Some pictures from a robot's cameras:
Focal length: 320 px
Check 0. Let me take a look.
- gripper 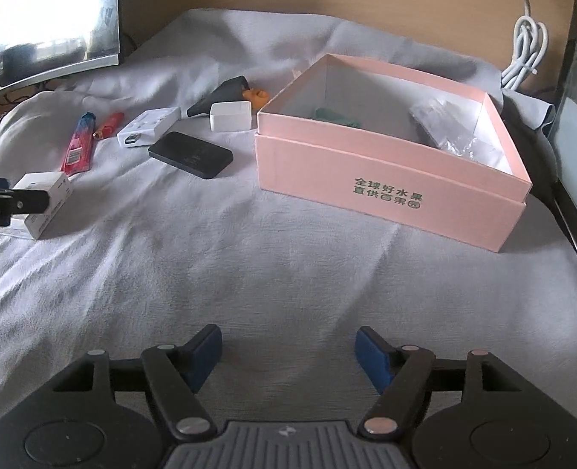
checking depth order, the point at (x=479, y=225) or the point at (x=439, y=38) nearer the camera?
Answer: It's the point at (x=479, y=225).
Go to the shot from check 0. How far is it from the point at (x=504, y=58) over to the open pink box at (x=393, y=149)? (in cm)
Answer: It comes to 30.5 cm.
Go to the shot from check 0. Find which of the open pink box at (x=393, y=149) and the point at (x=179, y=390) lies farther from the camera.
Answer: The open pink box at (x=393, y=149) is the more distant one.
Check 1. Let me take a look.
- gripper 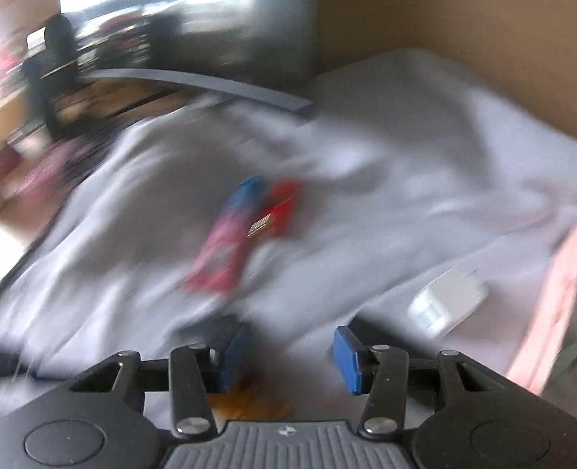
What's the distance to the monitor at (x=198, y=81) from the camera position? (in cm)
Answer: Maybe 33.5 cm.
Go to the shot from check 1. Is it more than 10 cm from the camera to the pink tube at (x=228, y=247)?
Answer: Yes
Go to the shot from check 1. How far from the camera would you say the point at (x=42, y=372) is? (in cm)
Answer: 20.0 cm or so.
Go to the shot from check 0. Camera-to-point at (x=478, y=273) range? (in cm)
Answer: Approximately 19.5 cm.
